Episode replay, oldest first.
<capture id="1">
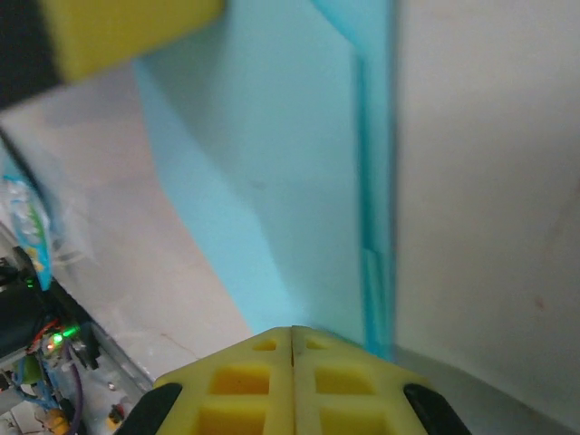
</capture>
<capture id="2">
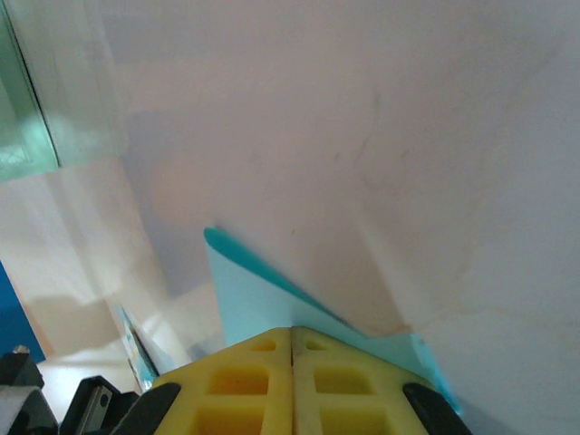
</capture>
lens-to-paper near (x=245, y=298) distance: 11.9 centimetres.
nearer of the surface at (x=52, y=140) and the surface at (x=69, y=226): The surface at (x=52, y=140).
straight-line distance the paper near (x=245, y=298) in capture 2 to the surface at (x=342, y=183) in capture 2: 6.7 centimetres.
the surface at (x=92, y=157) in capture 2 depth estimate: 26.6 centimetres.
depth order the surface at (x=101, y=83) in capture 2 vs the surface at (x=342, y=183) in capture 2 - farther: The surface at (x=101, y=83) in capture 2.
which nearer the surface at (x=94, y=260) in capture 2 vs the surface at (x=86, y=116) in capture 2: The surface at (x=86, y=116) in capture 2.
